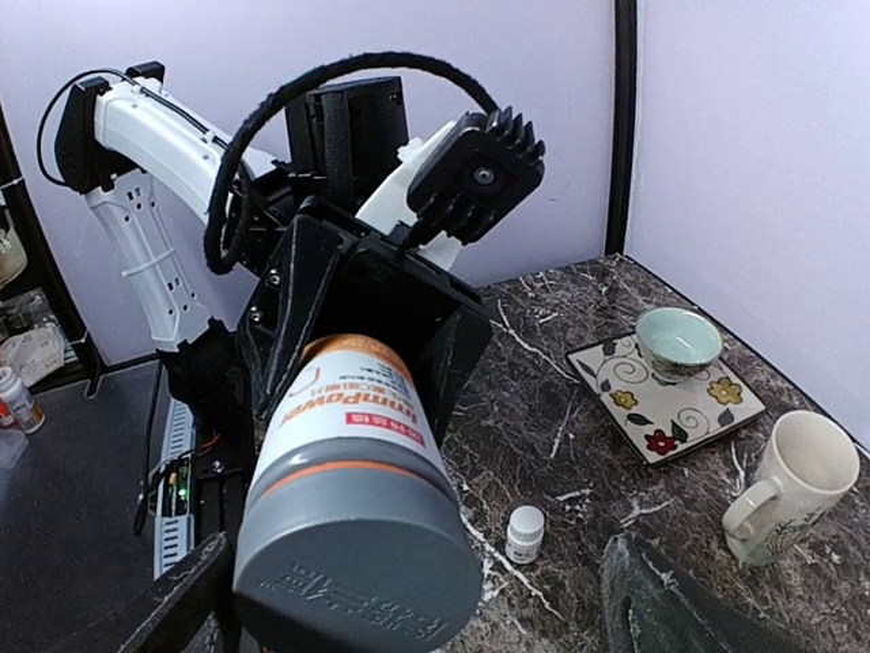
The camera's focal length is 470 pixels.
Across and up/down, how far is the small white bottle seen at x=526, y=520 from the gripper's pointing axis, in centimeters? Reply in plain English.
The sideways and vertical offset from the gripper's axis to the small white bottle seen at x=526, y=520 is 8.7 cm to the right and 21.8 cm down.

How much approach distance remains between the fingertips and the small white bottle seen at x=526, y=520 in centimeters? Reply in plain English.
Moving straight along its axis, the tool tip reaches the level of the small white bottle seen at x=526, y=520 after 19.9 cm.

